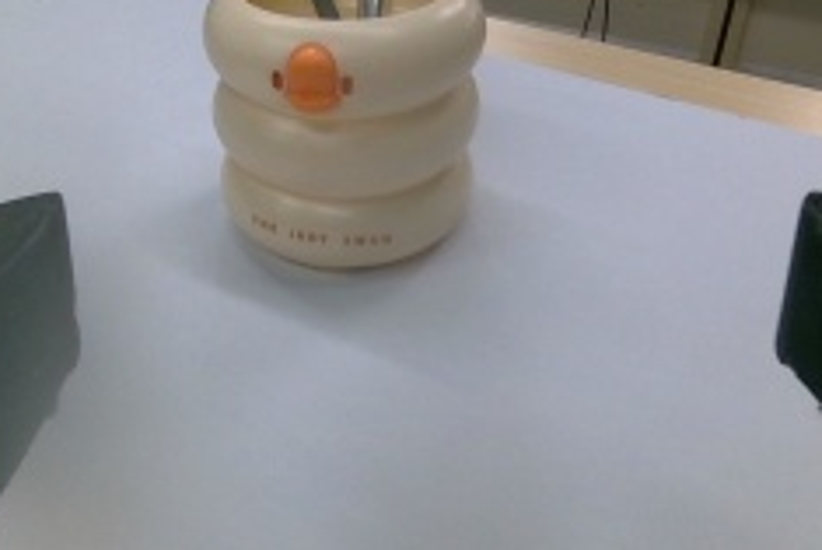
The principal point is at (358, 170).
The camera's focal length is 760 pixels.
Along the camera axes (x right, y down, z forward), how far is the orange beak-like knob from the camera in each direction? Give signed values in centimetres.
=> -1.4, -2.8, 23.8
